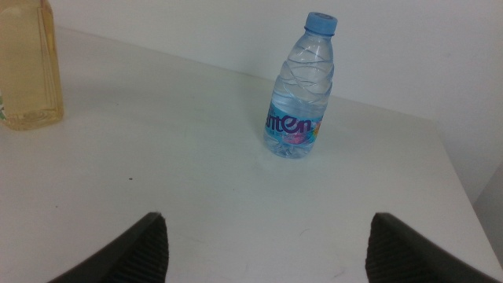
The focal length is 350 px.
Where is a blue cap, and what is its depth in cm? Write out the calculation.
Position in the image: (320, 22)
Endpoints: (306, 19), (335, 27)
Size in the image = sqrt((335 - 306)^2 + (27 - 19)^2) = 30 px
True size ≈ 3.0 cm
Depth = focal length * true size / size in the image = 350 * 3.0 / 30 = 35.0 cm
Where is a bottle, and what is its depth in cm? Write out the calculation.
Position in the image: (302, 86)
Endpoints: (277, 78), (329, 92)
Size in the image = sqrt((329 - 277)^2 + (92 - 78)^2) = 54 px
True size ≈ 6.0 cm
Depth = focal length * true size / size in the image = 350 * 6.0 / 54 = 38.9 cm
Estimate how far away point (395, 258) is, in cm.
9.8
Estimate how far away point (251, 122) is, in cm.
49.1
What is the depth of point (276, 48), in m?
0.606
